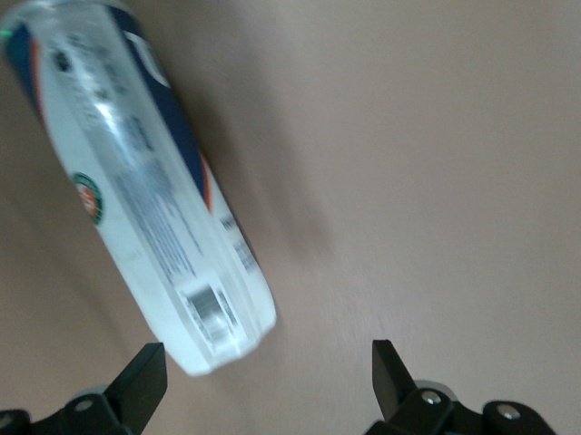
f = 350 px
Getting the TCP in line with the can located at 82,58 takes 0.093 m left and 0.137 m up.
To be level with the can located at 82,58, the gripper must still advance 0.024 m.
